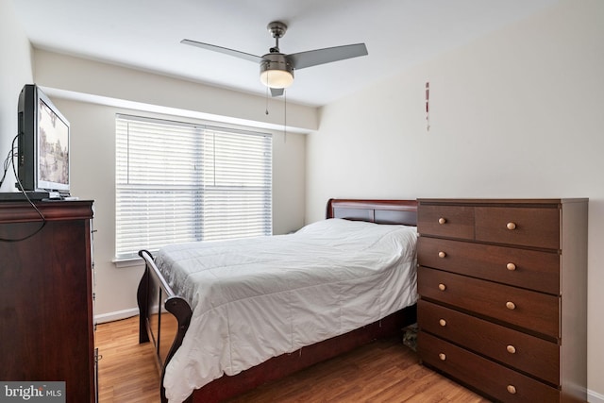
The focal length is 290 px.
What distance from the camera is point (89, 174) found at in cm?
291

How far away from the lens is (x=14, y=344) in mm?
1116

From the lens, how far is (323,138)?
4.09 metres

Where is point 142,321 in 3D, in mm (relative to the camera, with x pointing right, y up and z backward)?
(-1407, -1054, -2508)

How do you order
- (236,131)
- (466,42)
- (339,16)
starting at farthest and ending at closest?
(236,131) → (466,42) → (339,16)

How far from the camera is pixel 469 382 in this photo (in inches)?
72.6

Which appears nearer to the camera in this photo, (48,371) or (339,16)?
(48,371)

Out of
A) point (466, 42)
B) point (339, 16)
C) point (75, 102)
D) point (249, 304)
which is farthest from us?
point (75, 102)

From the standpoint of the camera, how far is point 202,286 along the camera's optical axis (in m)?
1.50

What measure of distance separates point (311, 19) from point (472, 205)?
169 centimetres

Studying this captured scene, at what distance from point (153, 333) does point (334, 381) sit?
1.38m

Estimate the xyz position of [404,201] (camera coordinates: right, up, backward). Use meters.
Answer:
(1.03, 0.00, -2.86)

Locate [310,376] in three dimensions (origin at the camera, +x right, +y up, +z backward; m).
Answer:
(0.06, -1.24, -2.03)

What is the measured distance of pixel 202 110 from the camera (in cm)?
321

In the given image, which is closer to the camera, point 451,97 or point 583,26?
point 583,26

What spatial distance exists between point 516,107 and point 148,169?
3.54 m

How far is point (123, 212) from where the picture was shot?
3.11m

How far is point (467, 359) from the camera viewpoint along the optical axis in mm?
1848

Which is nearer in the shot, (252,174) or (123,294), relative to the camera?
(123,294)

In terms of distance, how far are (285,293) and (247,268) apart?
302mm

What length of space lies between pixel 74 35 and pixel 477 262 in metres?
3.38

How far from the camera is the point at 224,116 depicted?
11.1 feet

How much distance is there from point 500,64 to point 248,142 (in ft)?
9.44
